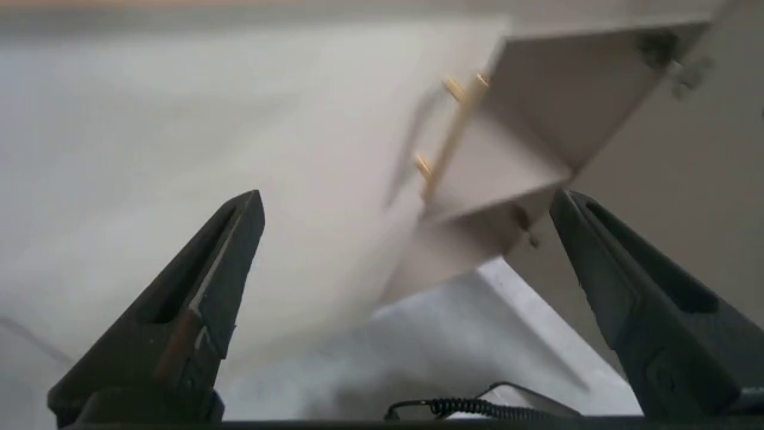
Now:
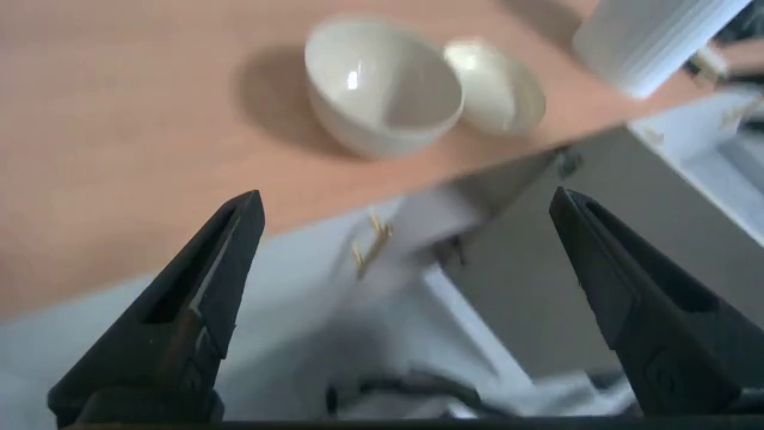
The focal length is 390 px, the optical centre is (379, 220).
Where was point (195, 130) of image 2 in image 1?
out of view
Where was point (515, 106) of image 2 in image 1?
out of view
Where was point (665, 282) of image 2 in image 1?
on the gripper
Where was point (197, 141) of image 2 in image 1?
out of view
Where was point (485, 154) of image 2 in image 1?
out of view
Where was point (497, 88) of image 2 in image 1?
out of view
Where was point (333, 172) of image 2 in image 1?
out of view
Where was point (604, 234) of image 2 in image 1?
on the gripper
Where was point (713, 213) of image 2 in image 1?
out of view
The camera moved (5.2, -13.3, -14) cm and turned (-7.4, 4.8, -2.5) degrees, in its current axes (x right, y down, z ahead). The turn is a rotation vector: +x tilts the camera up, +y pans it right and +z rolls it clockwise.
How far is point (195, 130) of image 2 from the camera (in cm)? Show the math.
Same point in image 1: out of view, so can't triangulate
Depth ≈ 31.2 cm
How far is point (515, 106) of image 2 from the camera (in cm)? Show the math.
Same point in image 1: out of view, so can't triangulate
Depth ≈ 46.9 cm
